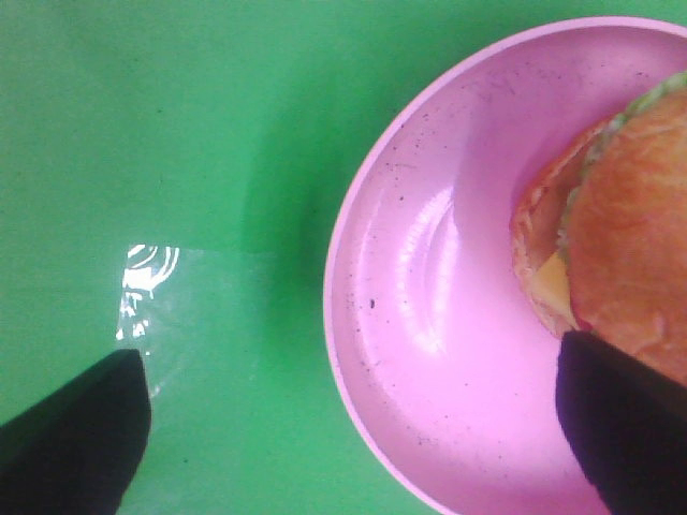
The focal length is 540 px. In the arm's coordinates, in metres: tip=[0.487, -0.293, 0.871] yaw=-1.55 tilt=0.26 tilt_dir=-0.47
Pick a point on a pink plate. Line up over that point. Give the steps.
Pink plate: at (442, 356)
Spot straight below the gripper: (316, 295)
Gap right in the picture: about 0.053 m
Gap up in the picture: about -0.026 m
Picture right, in the arm's axes = (cos(yaw), sin(yaw)) = (cos(-1.55), sin(-1.55)) = (0.021, -1.000)
Picture up, in the arm's axes = (-sin(yaw), cos(yaw)) = (1.000, 0.021)
Move = gap right * picture right + gap up * picture up = 0.053 * (0.021, -1.000) + (-0.026) * (1.000, 0.021) = (-0.025, -0.054) m
Target = tip + move = (0.487, -0.293) + (-0.025, -0.054) = (0.462, -0.347) m
Length of the move = sqrt((-0.025)^2 + (-0.054)^2) = 0.060 m
Lined up before moving (within 0.02 m)? 0.060 >= 0.02, so no
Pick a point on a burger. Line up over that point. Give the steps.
Burger: at (599, 220)
Spot straight below the gripper: (316, 295)
Gap right in the picture: about 0.078 m
Gap up in the picture: about 0.038 m
Picture right, in the arm's axes = (cos(yaw), sin(yaw)) = (cos(-1.55), sin(-1.55)) = (0.021, -1.000)
Picture up, in the arm's axes = (-sin(yaw), cos(yaw)) = (1.000, 0.021)
Move = gap right * picture right + gap up * picture up = 0.078 * (0.021, -1.000) + 0.038 * (1.000, 0.021) = (0.040, -0.077) m
Target = tip + move = (0.487, -0.293) + (0.040, -0.077) = (0.527, -0.370) m
Length of the move = sqrt(0.040^2 + (-0.077)^2) = 0.087 m
Lined up before moving (within 0.02 m)? 0.087 >= 0.02, so no
